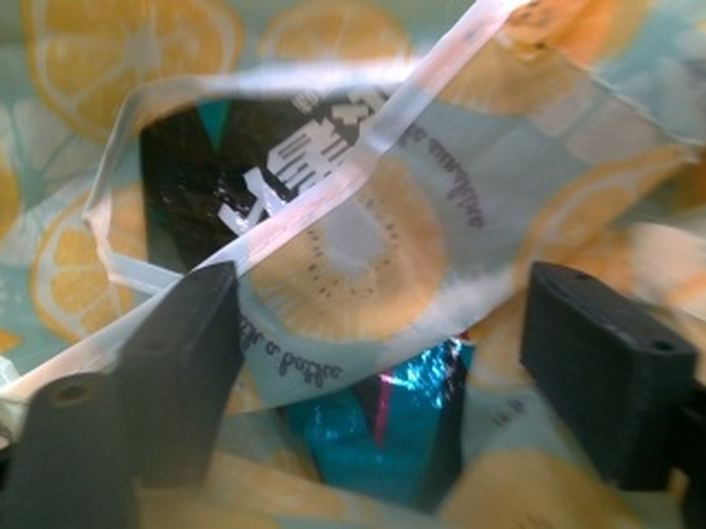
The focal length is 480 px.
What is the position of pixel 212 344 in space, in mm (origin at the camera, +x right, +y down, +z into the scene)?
(-23, 13, 78)

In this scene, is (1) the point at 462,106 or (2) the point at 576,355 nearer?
(2) the point at 576,355

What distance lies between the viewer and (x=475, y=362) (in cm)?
10.7

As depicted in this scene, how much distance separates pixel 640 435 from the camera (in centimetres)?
6.8

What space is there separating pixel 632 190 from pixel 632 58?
30 mm

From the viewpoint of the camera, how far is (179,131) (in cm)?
13.9

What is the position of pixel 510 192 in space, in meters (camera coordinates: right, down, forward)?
(0.038, -0.017, 0.117)

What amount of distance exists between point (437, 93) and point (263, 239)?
0.052 meters

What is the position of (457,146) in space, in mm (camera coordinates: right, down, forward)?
(24, -28, 113)

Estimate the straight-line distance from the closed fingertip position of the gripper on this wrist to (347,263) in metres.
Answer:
0.011

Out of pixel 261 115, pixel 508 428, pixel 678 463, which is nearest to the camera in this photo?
pixel 678 463

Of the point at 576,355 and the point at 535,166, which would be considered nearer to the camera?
the point at 576,355

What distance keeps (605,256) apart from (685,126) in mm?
39

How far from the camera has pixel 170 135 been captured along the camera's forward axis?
13.9cm

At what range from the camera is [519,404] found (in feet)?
0.318

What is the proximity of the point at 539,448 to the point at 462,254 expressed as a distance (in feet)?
0.156

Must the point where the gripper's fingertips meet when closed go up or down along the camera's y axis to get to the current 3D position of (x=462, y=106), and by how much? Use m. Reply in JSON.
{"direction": "up", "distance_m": 0.043}

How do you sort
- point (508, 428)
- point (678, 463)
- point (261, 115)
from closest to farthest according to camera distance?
point (678, 463) → point (508, 428) → point (261, 115)

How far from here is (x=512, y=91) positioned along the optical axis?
10.9 cm

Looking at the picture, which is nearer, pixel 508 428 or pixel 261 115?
pixel 508 428

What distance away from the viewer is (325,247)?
0.117m

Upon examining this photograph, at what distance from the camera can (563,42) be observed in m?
0.106

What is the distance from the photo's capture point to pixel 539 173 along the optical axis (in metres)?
0.116

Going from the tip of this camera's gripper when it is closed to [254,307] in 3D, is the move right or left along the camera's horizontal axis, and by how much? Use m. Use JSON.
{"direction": "left", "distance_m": 0.026}

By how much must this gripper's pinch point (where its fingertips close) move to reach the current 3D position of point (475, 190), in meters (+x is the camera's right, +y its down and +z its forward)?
(0.024, -0.024, 0.005)

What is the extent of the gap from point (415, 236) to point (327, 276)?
0.025 meters

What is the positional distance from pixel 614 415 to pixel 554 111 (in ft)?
0.230
